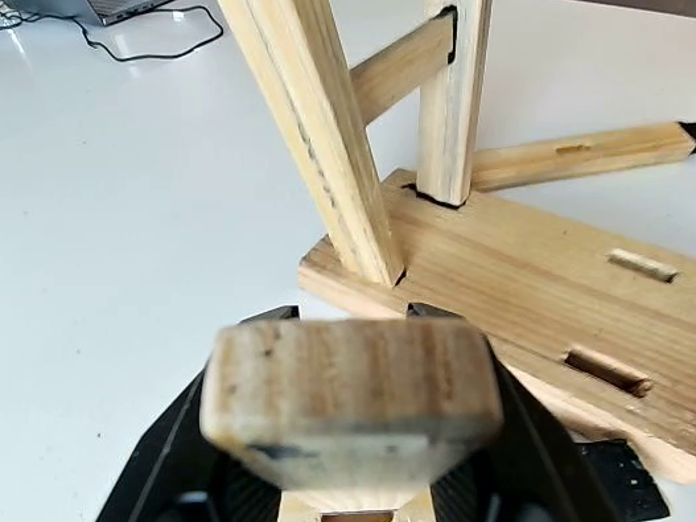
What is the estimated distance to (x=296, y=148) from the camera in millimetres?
185

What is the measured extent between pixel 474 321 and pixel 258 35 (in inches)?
6.66

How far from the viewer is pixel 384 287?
241mm

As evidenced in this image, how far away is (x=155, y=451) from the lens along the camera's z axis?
58 millimetres

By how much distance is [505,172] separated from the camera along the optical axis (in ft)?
1.075

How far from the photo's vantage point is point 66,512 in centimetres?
18.6

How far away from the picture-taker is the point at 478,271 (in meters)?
0.248

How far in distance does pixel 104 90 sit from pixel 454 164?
474 mm

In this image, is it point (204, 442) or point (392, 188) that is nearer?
point (204, 442)

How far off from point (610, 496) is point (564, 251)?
14.3cm

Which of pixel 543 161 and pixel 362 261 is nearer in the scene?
pixel 362 261

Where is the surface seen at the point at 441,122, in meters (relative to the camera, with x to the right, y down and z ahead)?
(0.059, -0.087, 0.261)

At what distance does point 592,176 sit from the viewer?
342 millimetres

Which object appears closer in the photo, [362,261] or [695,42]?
[362,261]

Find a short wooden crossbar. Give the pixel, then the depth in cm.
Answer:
(349, 390), 5.4 cm

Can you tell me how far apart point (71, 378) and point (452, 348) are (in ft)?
0.847

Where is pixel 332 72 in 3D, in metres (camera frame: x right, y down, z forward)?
(-0.006, -0.071, 0.156)

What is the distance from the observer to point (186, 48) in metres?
0.599
